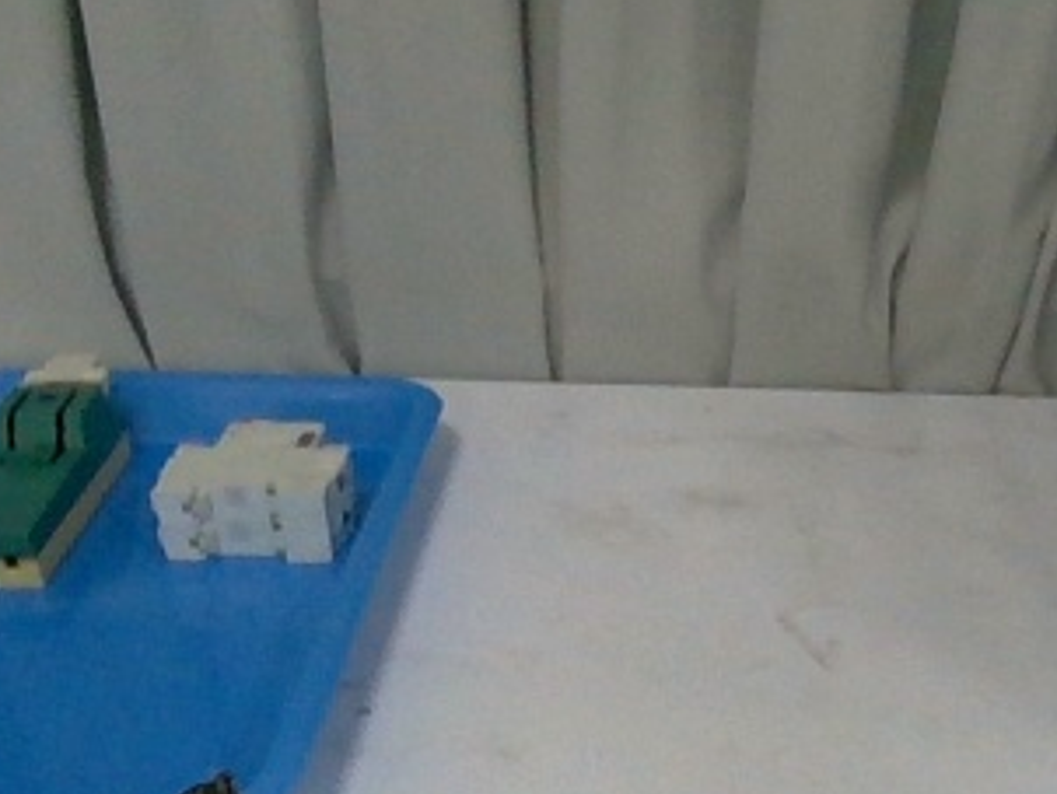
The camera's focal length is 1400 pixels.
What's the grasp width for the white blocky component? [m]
0.084
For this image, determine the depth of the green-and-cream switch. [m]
0.608
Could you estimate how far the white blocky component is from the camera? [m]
0.600
